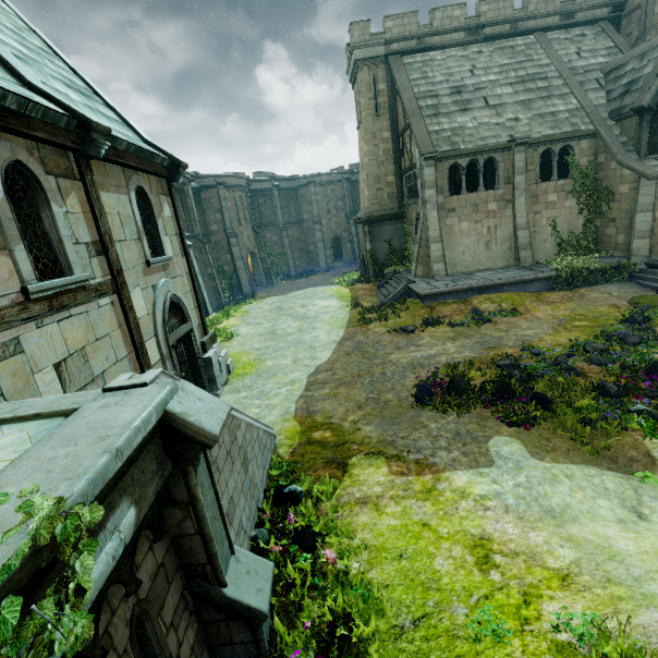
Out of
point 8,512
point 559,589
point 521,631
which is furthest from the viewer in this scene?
point 559,589

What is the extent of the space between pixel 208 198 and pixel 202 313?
20.3m

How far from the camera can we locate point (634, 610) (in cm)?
409

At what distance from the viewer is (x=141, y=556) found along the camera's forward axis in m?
3.29

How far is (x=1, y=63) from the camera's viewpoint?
5959 mm

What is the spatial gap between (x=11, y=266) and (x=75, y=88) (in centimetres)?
656

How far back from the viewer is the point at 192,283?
11748 millimetres

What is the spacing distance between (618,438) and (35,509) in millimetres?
9355

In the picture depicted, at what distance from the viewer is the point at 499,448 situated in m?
7.65

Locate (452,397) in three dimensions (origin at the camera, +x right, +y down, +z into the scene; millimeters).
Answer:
(3254, 1787, 9335)

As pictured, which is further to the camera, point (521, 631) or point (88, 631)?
point (521, 631)

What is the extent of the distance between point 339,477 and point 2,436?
18.9ft

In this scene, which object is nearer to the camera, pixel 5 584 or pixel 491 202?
pixel 5 584

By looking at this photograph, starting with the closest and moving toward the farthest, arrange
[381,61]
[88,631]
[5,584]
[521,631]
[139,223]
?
[5,584]
[88,631]
[521,631]
[139,223]
[381,61]

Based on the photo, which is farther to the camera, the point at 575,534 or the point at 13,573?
the point at 575,534

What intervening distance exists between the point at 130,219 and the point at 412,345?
10609mm

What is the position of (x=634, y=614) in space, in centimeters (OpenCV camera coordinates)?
(340, 319, 404)

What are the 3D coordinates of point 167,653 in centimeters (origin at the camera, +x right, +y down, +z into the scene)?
(-161, 321, 349)

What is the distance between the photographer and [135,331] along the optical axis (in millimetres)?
7835

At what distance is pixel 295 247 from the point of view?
1522 inches

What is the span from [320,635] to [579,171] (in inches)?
944

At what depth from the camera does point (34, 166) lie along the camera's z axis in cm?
562

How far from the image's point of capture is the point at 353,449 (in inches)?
325
